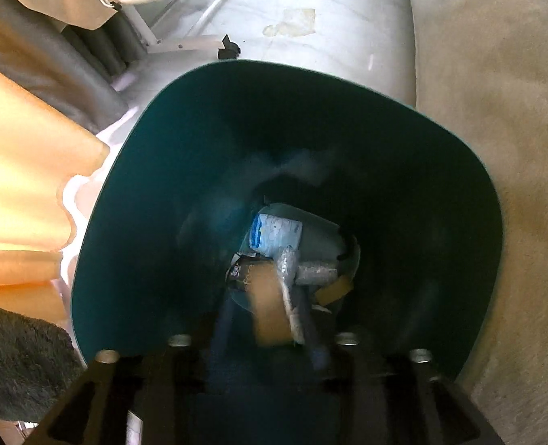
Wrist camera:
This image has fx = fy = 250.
Between the surface at (432, 185) and the surface at (321, 243), which is at greater depth? -> The surface at (321, 243), it's more distant.
Between the surface at (350, 121) and the surface at (61, 209), which is at greater depth? -> The surface at (61, 209), it's more distant.
Between the surface at (181, 239) and the surface at (325, 227), which is at greater depth? -> The surface at (325, 227), it's more distant.
How far does the camera sit from the surface at (423, 327)? -> The depth is 14.2 cm.
